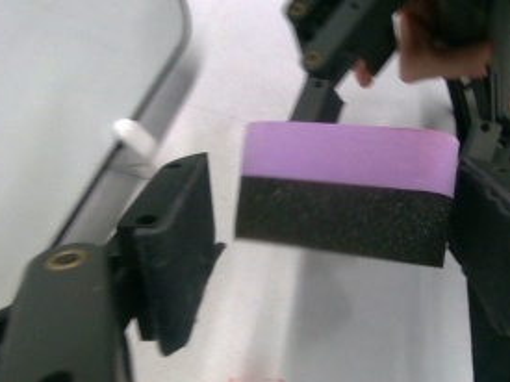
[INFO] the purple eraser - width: 0.014m
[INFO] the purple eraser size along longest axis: 0.053m
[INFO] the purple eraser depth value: 0.099m
